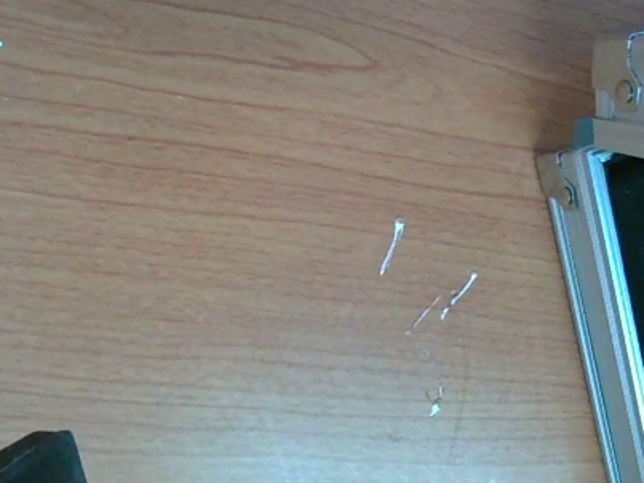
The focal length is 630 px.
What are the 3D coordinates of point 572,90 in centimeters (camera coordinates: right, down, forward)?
(8.7, -5.2, 21.1)

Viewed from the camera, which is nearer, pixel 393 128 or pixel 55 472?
pixel 55 472

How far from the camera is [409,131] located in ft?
0.661

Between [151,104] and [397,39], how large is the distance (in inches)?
3.08

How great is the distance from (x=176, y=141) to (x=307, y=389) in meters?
0.088

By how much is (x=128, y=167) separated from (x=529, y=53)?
134mm

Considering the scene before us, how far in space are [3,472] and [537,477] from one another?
199 millimetres

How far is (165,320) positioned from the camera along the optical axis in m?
0.194

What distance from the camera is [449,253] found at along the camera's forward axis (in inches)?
8.24

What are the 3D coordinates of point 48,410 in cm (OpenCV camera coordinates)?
(-8.1, 5.0, 19.0)

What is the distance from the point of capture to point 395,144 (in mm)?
201

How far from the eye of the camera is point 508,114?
208 millimetres

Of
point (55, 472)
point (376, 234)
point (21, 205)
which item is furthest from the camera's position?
point (376, 234)

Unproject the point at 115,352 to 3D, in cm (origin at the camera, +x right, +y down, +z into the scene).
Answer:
(-6.2, 3.3, 19.2)

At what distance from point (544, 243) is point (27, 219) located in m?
0.165

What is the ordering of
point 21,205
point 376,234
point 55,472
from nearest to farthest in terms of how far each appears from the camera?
point 55,472 < point 21,205 < point 376,234

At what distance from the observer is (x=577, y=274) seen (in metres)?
0.209

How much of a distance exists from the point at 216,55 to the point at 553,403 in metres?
0.168

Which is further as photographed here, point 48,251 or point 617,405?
point 617,405

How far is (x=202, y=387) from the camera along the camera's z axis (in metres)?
0.198

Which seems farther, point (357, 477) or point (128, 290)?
point (357, 477)

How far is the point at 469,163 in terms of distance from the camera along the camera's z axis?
0.207 meters

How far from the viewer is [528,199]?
0.213 metres
